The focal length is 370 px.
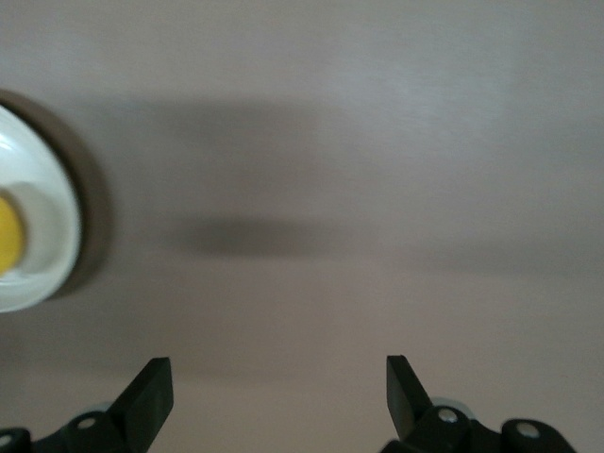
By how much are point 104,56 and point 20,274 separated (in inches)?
8.22

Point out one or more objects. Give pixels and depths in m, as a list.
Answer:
- lemon (8, 237): 0.304 m

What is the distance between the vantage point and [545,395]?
0.349 meters

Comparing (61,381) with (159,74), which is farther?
(61,381)

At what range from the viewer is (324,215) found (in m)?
0.313

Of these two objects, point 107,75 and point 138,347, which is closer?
point 107,75

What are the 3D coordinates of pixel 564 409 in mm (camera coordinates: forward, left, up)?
(351, -253, -176)

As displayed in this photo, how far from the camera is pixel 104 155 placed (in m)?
0.306

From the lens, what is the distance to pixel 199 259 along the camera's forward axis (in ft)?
1.076

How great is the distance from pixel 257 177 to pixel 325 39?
0.118 meters

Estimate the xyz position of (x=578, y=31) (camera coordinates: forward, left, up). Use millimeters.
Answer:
(259, -196, 140)

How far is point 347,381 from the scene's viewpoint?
35.5cm

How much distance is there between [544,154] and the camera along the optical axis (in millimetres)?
289

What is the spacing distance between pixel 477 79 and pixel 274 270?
224mm

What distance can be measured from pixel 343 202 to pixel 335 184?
17 millimetres

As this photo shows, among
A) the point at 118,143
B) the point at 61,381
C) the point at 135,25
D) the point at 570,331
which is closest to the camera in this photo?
the point at 135,25

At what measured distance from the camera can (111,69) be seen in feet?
0.935

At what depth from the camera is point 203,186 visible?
308 mm
